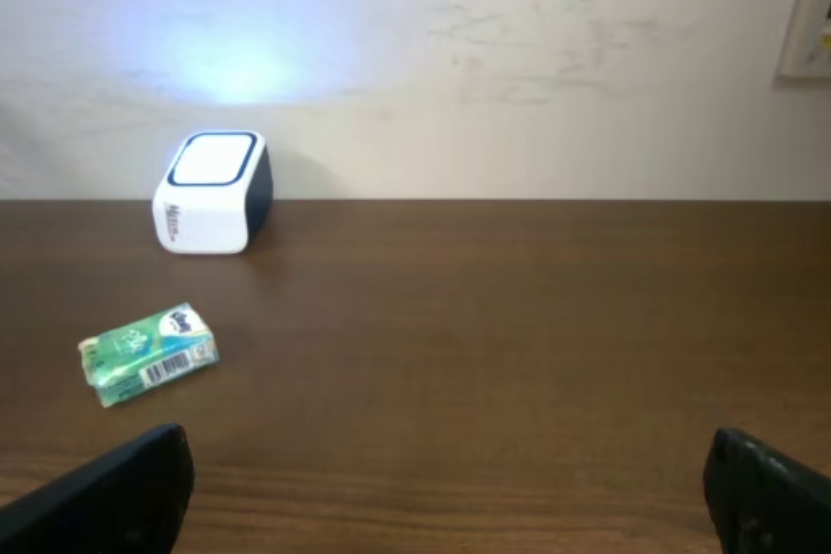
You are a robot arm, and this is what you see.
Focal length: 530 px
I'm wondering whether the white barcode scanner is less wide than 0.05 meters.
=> No
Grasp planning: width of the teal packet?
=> Approx. 0.045 meters
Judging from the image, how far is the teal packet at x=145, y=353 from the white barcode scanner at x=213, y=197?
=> Approx. 0.194 meters
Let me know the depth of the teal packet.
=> Approx. 0.343 meters
